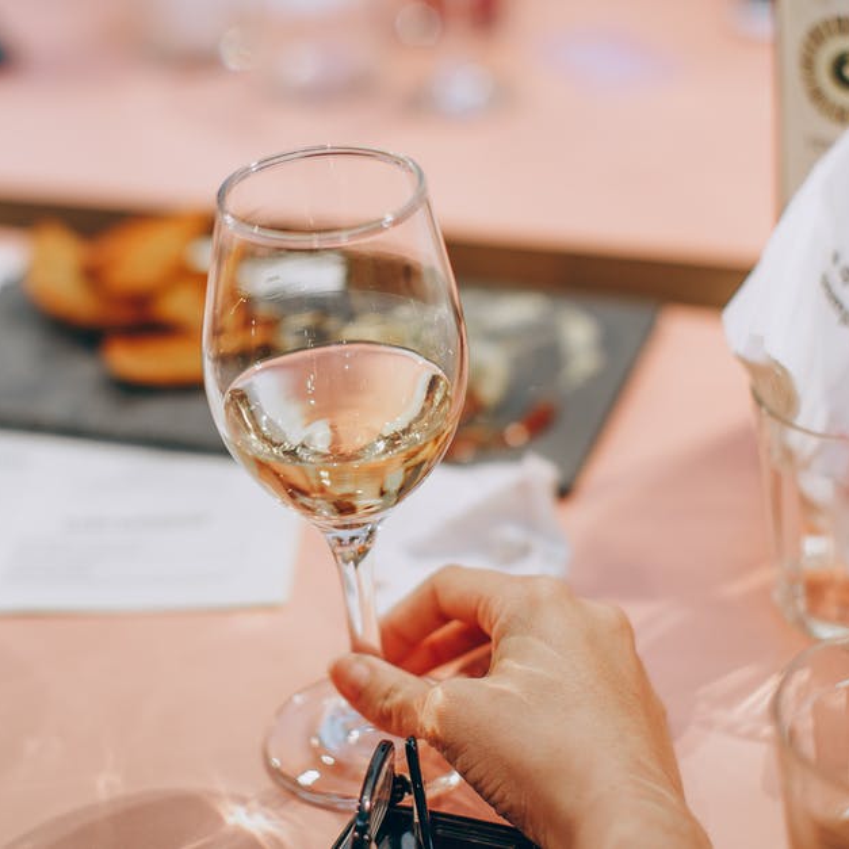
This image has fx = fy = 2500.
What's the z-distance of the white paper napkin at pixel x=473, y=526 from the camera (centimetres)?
Roughly 88.8 cm.
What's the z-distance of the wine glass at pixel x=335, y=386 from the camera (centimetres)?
About 78.0 cm.
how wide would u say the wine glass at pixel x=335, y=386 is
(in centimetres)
I'd estimate 7.8 cm.
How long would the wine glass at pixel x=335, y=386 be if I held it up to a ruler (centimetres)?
Looks like 20.3 cm.
